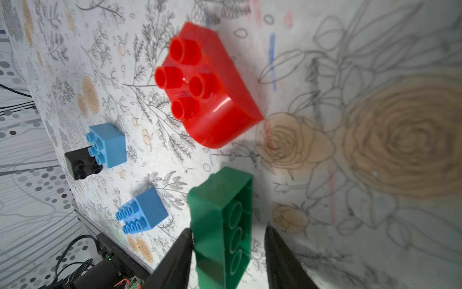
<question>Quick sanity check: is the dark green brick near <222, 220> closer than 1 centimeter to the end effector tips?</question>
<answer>no</answer>
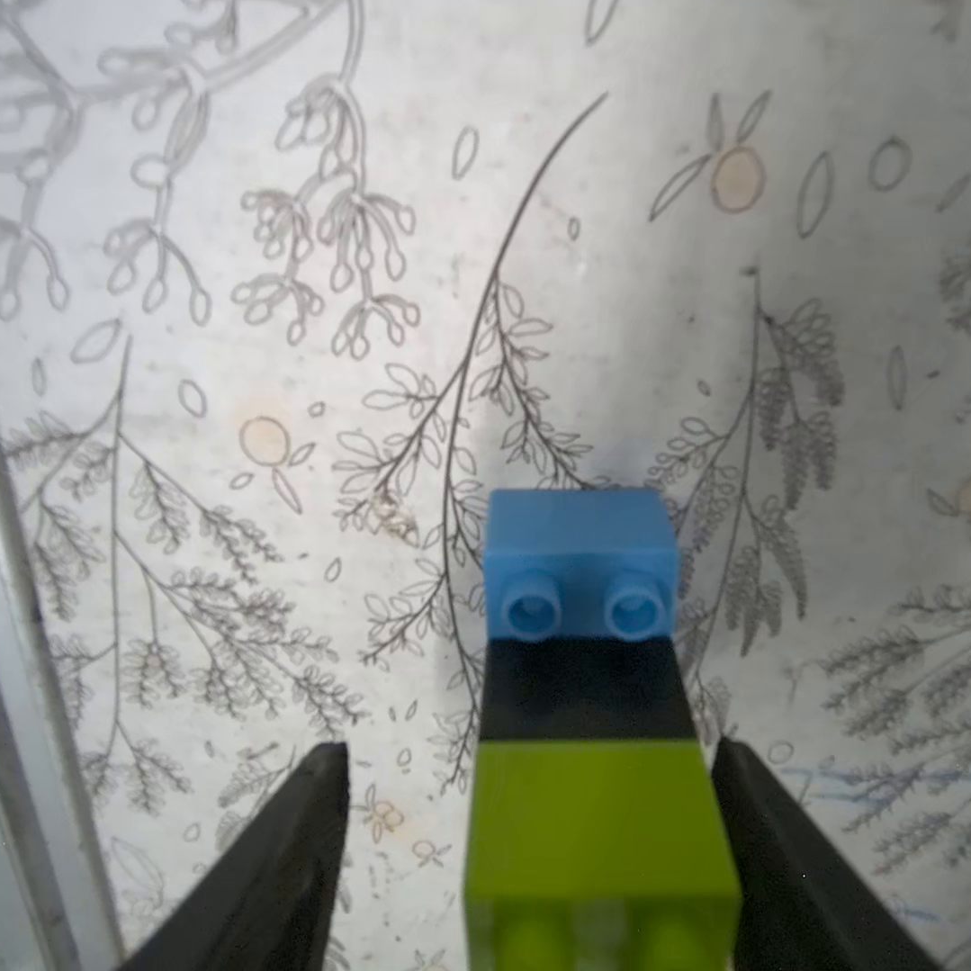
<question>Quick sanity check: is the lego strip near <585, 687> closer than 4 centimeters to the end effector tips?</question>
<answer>yes</answer>
